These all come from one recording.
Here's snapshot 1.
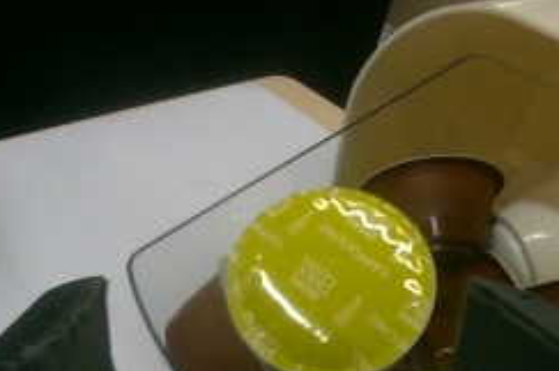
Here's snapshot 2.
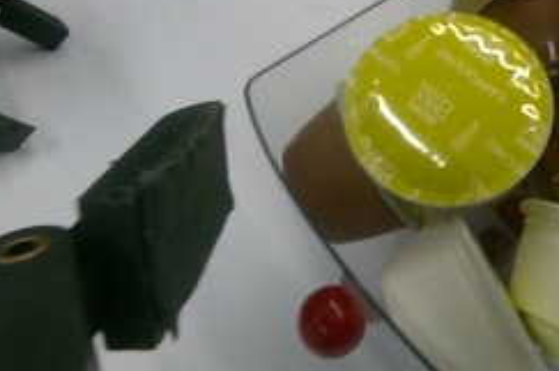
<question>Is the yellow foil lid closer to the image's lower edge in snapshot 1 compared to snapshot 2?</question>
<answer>yes</answer>
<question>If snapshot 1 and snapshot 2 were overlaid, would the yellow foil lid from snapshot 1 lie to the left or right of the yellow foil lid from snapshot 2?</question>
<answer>left</answer>
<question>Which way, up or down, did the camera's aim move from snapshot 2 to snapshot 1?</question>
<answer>up</answer>
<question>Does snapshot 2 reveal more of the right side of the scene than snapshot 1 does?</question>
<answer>no</answer>
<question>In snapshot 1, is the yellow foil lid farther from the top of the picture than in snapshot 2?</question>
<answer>yes</answer>
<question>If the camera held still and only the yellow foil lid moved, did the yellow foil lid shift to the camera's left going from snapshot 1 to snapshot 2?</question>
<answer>no</answer>
